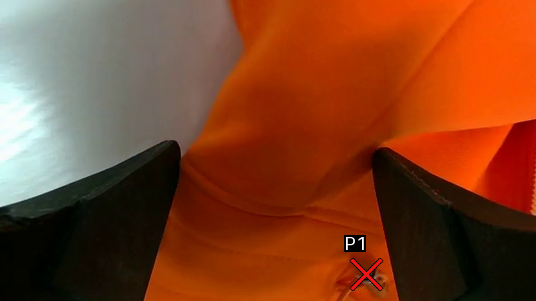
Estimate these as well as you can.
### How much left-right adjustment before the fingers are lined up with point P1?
right by 4.1 cm

